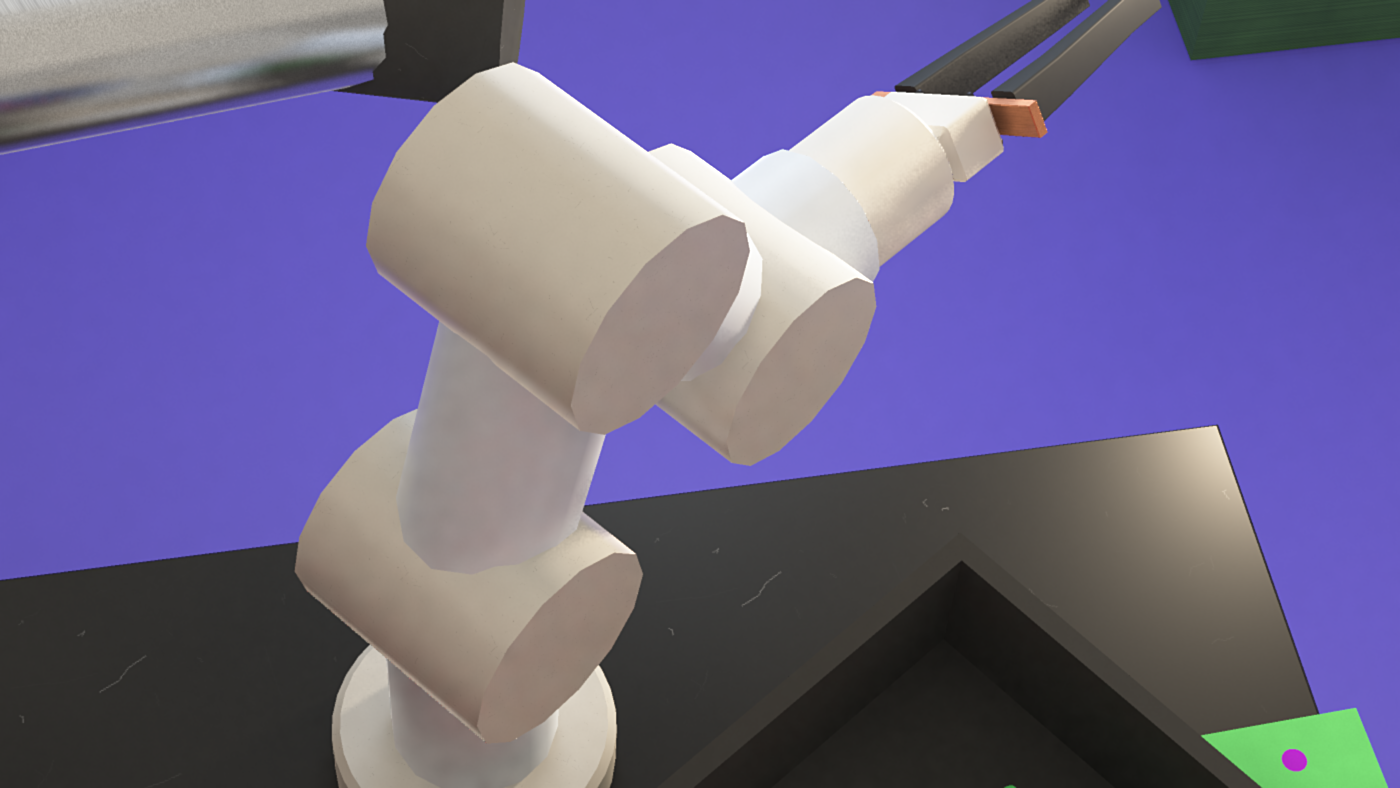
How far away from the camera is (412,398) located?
2240 mm

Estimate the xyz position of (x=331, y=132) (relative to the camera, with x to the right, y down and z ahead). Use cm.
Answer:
(-30.9, -21.9, 239.5)

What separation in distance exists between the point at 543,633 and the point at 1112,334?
1.22 meters

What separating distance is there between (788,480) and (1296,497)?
88.4 centimetres

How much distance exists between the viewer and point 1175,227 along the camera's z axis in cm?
237.7

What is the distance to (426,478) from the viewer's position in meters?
1.15

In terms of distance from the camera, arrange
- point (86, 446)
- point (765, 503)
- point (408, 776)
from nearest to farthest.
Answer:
point (408, 776), point (765, 503), point (86, 446)

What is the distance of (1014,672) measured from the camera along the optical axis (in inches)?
53.44

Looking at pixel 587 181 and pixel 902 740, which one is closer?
pixel 587 181

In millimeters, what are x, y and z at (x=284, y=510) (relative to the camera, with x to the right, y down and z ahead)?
(-316, 89, 2173)

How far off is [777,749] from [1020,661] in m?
0.13

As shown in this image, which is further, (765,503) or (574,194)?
(765,503)

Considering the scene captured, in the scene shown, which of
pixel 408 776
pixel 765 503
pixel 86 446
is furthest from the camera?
pixel 86 446

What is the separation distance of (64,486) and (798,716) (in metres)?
1.02

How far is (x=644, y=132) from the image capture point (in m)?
2.41

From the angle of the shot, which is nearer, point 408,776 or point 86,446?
point 408,776

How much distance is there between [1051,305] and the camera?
232.3cm

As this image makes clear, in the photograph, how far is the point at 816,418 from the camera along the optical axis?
2246 mm

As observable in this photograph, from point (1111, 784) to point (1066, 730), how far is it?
3.3 cm

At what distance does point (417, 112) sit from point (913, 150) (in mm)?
1175

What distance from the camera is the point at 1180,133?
2.44 m

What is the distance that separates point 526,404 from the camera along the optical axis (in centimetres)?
110.0

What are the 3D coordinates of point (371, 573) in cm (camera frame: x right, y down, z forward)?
(-13.6, 7.4, 117.8)
